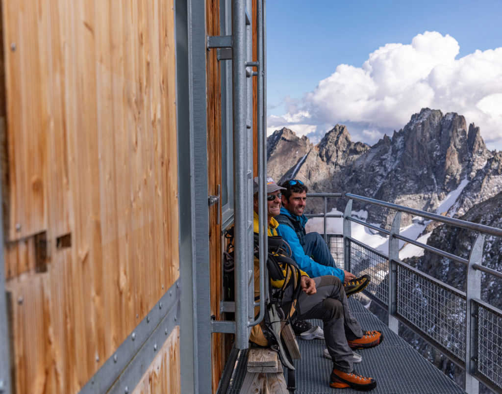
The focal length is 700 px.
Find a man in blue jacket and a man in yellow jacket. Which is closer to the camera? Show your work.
Man in blue jacket: at (309, 242), depth ≈ 510.9 cm
Man in yellow jacket: at (323, 308), depth ≈ 429.0 cm
Comparison: 429.0 < 510.9
Closer to the camera: man in yellow jacket
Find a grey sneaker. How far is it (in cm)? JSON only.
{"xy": [354, 355], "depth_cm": 457.7}
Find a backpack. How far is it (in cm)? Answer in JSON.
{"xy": [274, 294], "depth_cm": 402.7}
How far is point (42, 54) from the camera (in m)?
2.170
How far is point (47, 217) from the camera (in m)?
2.181
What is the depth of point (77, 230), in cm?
227.6
